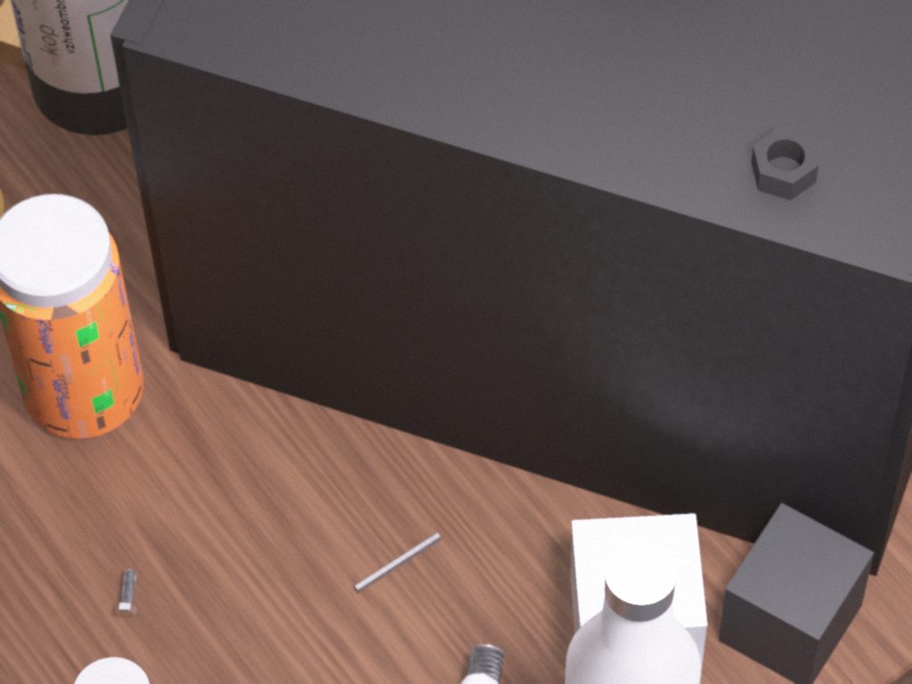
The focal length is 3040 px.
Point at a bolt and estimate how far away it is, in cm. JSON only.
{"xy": [127, 596], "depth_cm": 152.0}
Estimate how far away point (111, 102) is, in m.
1.650
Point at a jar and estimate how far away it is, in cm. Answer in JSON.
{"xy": [68, 317], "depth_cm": 146.8}
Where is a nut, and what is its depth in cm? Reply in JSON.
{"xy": [789, 149], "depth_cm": 131.8}
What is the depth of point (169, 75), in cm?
136.7
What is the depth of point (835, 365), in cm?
136.7
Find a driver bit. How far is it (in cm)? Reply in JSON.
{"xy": [397, 563], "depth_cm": 153.0}
